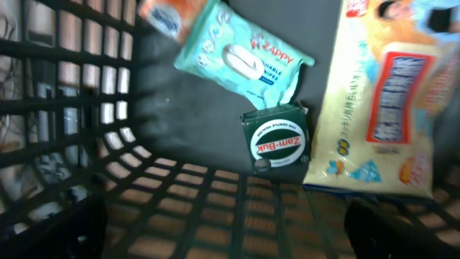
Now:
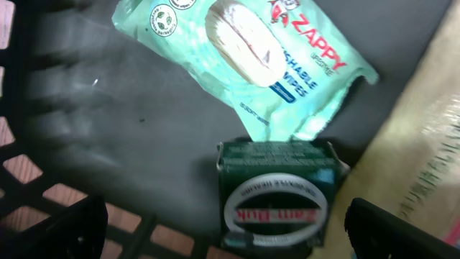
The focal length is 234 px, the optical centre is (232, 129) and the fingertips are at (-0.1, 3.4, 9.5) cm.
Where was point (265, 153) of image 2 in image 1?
[265, 112]
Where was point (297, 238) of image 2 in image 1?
[294, 157]
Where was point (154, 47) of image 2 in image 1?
[198, 73]
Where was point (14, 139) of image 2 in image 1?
[135, 138]
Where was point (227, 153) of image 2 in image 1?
[245, 117]
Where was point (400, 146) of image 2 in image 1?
[334, 93]
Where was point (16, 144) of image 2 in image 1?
[136, 141]
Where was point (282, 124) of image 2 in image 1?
[271, 97]
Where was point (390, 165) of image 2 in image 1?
[333, 105]
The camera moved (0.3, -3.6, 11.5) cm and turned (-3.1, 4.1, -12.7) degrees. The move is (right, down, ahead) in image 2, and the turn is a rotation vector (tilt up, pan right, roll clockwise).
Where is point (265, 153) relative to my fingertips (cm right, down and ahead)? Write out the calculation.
Match in image 1: (265, 112)
Lens distortion: small
With the camera's turn undone = (265, 112) rotated by (3.1, -4.1, 12.7) degrees = (253, 105)
Shift in y = 105 - 153 = -48 px
Pixels from centre = 105 - 129 = -24 px
Depth = (focal length · move down - pixels from centre · move ahead) / shift = (234 · (-3.6) - (-24) · 11.5) / (-48) = (-842.4 - (-276)) / (-48) = -566.4 / (-48) = 11.8 cm
Right of the camera = (x - centre x) · depth / focal length = (265 - 232) · 11.8 / 234 = 1.7 cm
Down from the camera = (y - centre y) · depth / focal length = (153 - 129) · 11.8 / 234 = 1.2 cm
Offset = (right, down, depth) - fingertips = (1.7, 1.2, 11.8) - (-0.1, 3.4, 9.5) = (1.8, -2.2, 2.3) cm
Between the fingers? no
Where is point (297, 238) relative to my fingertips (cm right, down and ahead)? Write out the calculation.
Match in image 1: (294, 157)
Lens distortion: small
With the camera's turn undone = (294, 157) rotated by (3.1, -4.1, 12.7) degrees = (270, 155)
Shift in y = 155 - 238 = -83 px
Pixels from centre = 155 - 129 = 26 px
Depth = (focal length · move down - pixels from centre · move ahead) / shift = (234 · (-3.6) - 26 · 11.5) / (-83) = (-842.4 - 299) / (-83) = -1141.4 / (-83) = 13.8 cm
Right of the camera = (x - centre x) · depth / focal length = (297 - 232) · 13.8 / 234 = 3.8 cm
Down from the camera = (y - centre y) · depth / focal length = (238 - 129) · 13.8 / 234 = 6.4 cm
Offset = (right, down, depth) - fingertips = (3.8, 6.4, 13.8) - (-0.1, 3.4, 9.5) = (3.9, 3.0, 4.3) cm
Between the fingers? no
